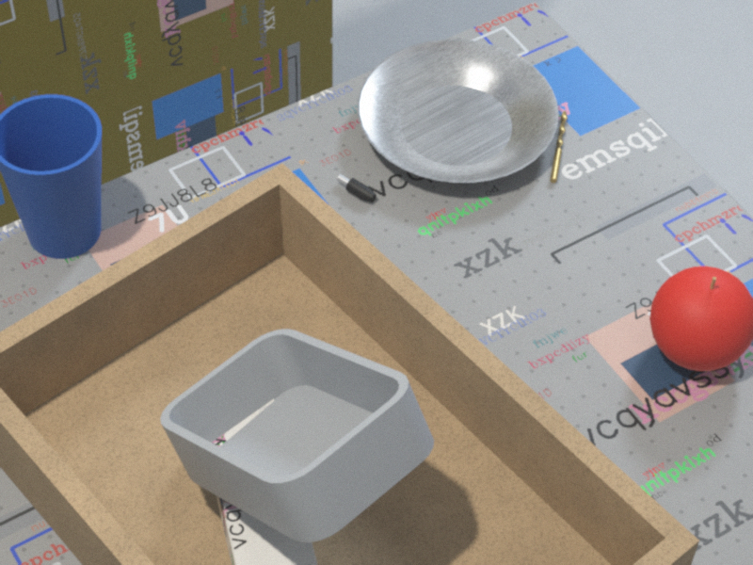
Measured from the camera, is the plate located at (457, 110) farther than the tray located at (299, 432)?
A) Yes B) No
A
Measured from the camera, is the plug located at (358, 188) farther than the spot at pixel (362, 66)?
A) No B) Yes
A
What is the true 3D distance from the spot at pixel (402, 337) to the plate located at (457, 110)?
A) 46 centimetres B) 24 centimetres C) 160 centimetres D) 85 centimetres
B
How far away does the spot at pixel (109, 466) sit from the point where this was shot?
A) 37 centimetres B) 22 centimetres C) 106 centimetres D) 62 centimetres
C
